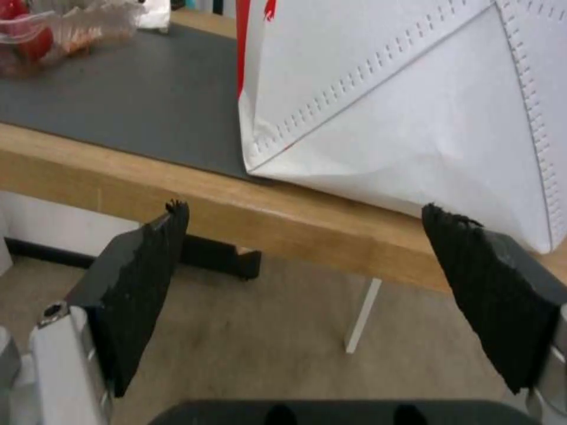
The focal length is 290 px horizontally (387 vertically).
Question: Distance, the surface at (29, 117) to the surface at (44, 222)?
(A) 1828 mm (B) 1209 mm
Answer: (B)

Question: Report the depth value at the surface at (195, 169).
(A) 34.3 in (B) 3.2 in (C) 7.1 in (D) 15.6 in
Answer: (C)

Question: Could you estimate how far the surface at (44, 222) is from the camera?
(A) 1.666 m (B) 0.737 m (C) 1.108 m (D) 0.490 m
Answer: (C)

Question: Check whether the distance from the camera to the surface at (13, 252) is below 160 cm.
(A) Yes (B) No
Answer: (A)

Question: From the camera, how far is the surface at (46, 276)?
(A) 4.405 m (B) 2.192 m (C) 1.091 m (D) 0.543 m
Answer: (C)

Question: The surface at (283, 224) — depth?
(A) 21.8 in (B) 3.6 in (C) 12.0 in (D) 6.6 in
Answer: (D)

